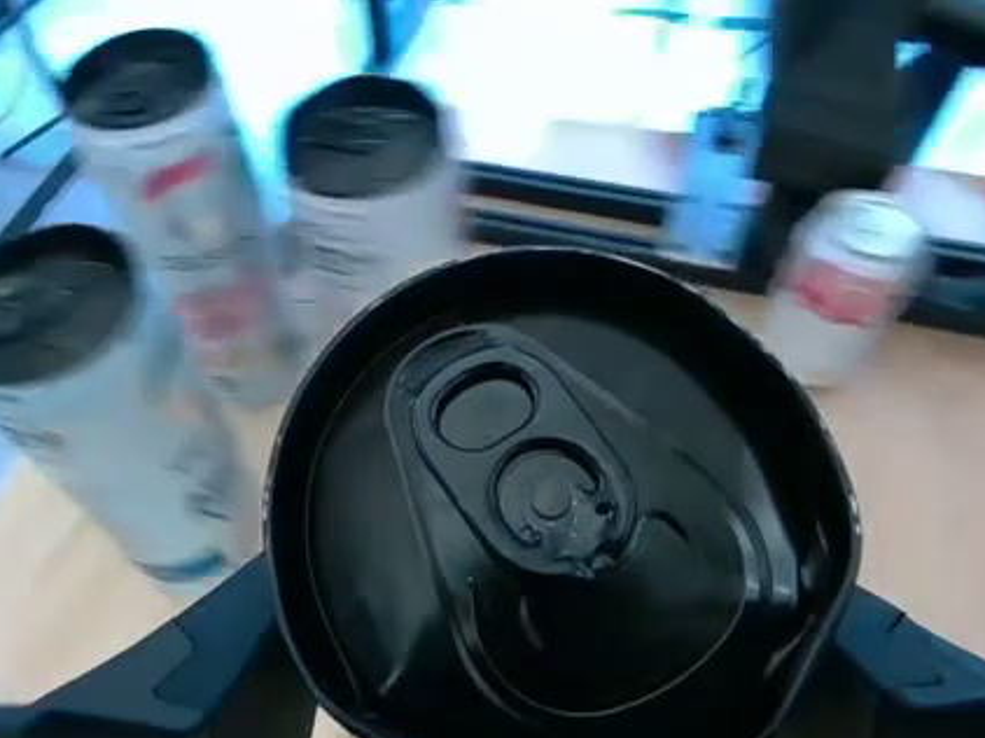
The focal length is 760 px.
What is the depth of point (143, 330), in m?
0.192
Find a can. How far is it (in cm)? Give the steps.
Position in the image: (374, 171)
Opposite edges: (293, 216), (457, 170)
Apparent span = √((457 - 293)² + (216 - 170)²) = 170 px
Physical span ≈ 4.9 cm
Depth = focal length · physical span / apparent span = 760 · 4.9 / 170 = 21.9 cm
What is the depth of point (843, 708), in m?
0.062
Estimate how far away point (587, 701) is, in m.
0.071
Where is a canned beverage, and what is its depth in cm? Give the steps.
Position in the image: (64, 351)
Opposite edges: (32, 461), (182, 357)
Apparent span = √((182 - 32)² + (461 - 357)²) = 183 px
Physical span ≈ 4.9 cm
Depth = focal length · physical span / apparent span = 760 · 4.9 / 183 = 20.3 cm
